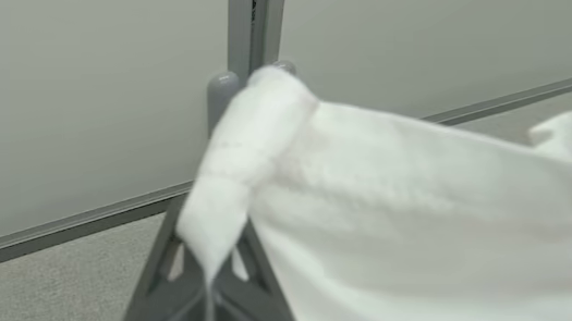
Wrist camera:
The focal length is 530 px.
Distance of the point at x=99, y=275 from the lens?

approx. 269 millimeters

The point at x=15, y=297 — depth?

approx. 253 millimeters

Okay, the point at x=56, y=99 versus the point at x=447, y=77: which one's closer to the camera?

the point at x=56, y=99

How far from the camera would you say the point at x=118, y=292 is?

approx. 262 millimeters

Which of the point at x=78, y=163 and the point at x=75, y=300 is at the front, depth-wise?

the point at x=75, y=300

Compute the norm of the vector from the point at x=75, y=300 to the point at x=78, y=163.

approx. 364 millimeters

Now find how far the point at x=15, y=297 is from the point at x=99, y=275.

approx. 43 millimeters

